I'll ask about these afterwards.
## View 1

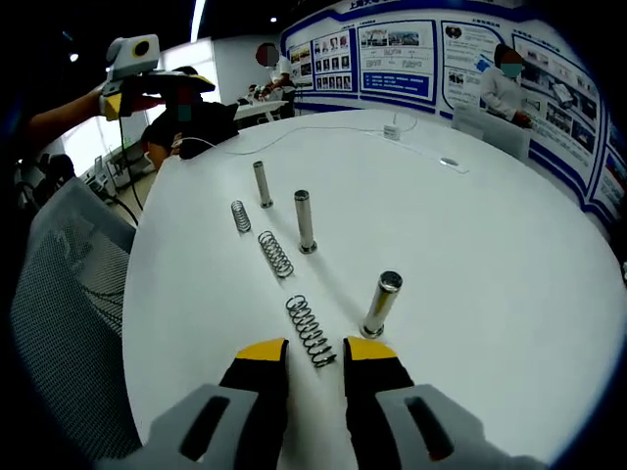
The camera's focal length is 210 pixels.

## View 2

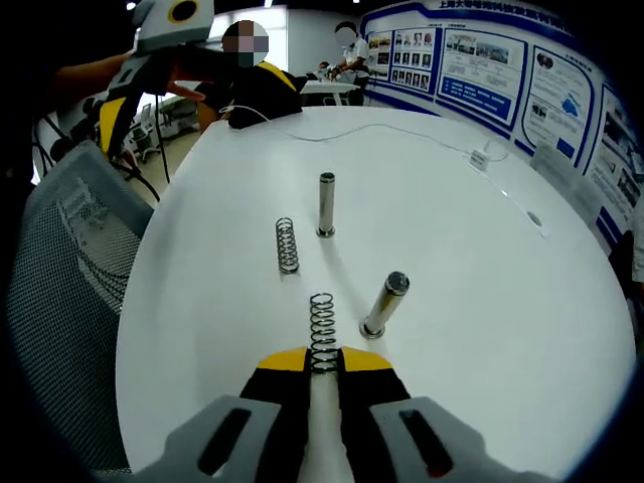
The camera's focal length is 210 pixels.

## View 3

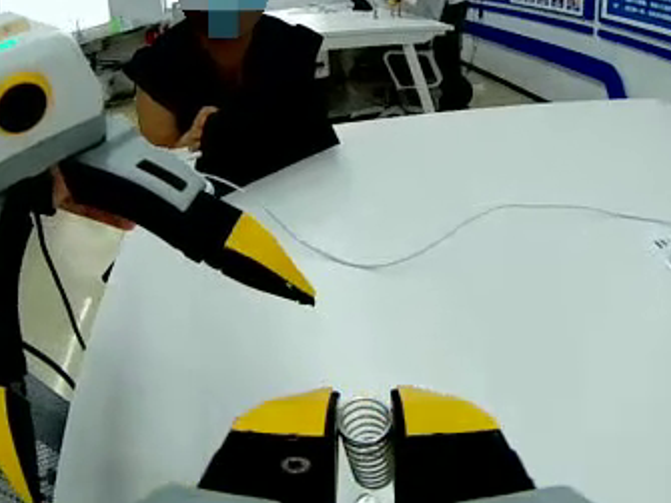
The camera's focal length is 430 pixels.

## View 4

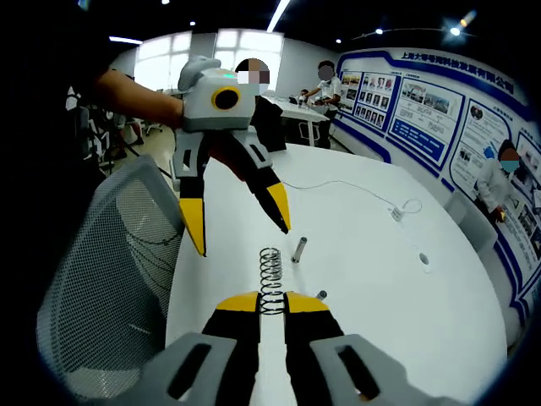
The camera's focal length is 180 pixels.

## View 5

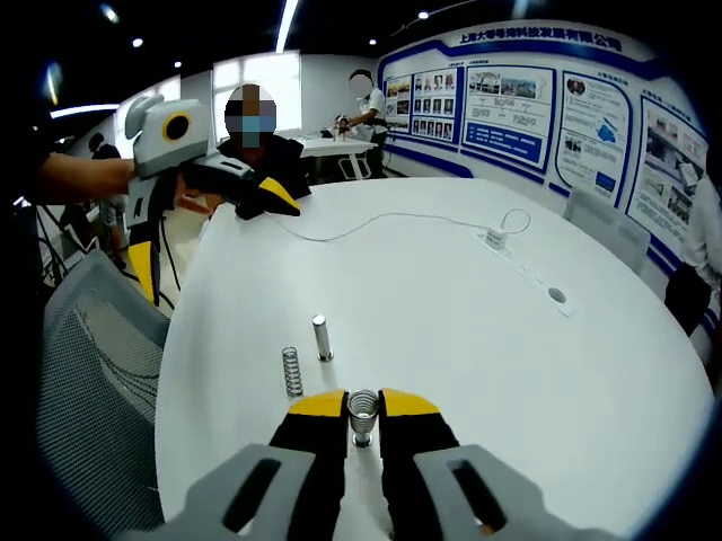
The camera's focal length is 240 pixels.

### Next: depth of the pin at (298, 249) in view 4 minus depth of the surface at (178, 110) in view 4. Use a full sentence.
The distance from the camera to the pin at (298, 249) in view 4 exceeds that to the surface at (178, 110) in view 4 by 10 cm.

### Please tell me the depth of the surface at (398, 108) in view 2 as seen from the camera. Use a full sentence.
From the lens, the surface at (398, 108) in view 2 is about 274 cm away.

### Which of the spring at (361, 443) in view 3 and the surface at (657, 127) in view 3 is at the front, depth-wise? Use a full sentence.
The spring at (361, 443) in view 3 and the surface at (657, 127) in view 3 differ in depth, and the closer of them is the spring at (361, 443) in view 3.

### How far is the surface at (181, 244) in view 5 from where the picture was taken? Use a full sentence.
The surface at (181, 244) in view 5 is at a depth of 211 cm.

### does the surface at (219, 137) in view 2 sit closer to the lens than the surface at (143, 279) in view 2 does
no

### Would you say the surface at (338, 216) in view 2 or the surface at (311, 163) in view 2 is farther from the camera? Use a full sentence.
Of the two, the surface at (338, 216) in view 2 and the surface at (311, 163) in view 2, the farther is the surface at (311, 163) in view 2.

